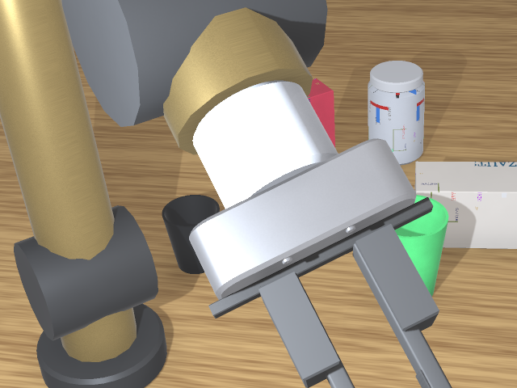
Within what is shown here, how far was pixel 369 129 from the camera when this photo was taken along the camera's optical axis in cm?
129.2

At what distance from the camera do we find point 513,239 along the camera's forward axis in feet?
3.659

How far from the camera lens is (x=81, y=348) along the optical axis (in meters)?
0.952

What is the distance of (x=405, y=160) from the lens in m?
1.286

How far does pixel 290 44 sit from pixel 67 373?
0.568 m

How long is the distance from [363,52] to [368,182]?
117.8cm

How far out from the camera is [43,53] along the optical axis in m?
0.813

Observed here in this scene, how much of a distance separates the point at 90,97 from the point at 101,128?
11.0 centimetres

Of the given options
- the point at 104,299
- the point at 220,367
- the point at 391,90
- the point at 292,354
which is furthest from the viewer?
the point at 391,90

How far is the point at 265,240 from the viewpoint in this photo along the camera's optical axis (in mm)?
449

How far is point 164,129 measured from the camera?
1426 mm

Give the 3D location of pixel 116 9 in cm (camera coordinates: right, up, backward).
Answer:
(-6.8, 8.9, -45.4)

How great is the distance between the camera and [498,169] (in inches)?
44.16

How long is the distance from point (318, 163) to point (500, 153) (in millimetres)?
897

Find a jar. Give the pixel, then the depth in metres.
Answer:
(397, 108), 1.240 metres

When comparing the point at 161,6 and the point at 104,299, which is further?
the point at 104,299

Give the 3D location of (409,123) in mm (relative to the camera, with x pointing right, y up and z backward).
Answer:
(200, 94, -1255)

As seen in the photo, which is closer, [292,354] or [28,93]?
[292,354]
